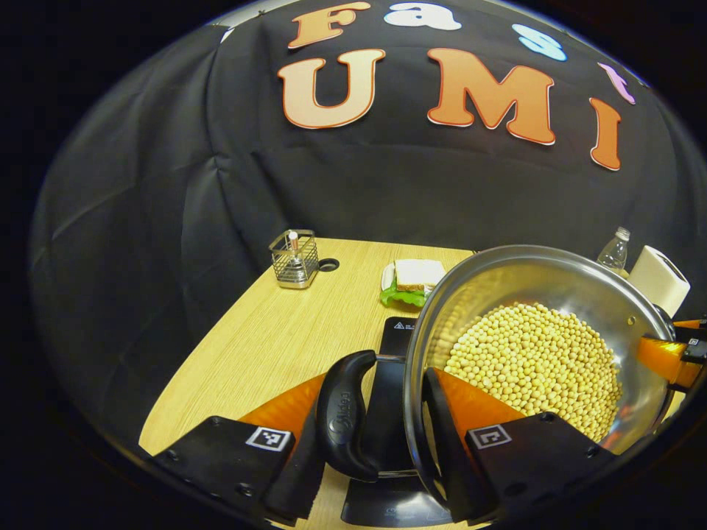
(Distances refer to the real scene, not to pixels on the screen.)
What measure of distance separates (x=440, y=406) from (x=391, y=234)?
0.64 meters

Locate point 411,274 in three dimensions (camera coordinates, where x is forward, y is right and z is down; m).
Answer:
(0.428, 0.107, 0.019)

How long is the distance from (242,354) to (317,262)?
0.28 metres

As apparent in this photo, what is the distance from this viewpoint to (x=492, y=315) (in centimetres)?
18.2

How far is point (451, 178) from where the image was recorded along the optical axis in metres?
0.55

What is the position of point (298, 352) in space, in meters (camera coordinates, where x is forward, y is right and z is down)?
(0.327, -0.085, 0.150)

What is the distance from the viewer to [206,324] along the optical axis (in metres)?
0.65

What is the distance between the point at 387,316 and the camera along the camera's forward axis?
1.285 ft

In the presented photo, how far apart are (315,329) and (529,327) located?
0.31 metres

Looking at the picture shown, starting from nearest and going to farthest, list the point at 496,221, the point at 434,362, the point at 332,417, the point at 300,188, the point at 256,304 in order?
1. the point at 332,417
2. the point at 434,362
3. the point at 256,304
4. the point at 496,221
5. the point at 300,188

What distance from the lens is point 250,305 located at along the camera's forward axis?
424 millimetres

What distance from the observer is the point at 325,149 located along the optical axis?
58.7 centimetres

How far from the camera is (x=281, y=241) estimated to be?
58.7 centimetres

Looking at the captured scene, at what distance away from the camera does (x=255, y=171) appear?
0.68m

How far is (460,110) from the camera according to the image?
0.42 meters

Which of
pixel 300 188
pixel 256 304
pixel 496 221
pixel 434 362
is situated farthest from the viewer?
pixel 300 188

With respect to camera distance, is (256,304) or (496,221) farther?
(496,221)

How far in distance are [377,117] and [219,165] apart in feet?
1.83

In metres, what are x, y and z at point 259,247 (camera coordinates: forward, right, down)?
(0.848, -0.359, -0.075)

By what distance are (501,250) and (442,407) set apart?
5.72 inches

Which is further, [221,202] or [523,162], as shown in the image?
[221,202]

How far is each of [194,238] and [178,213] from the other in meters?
0.11
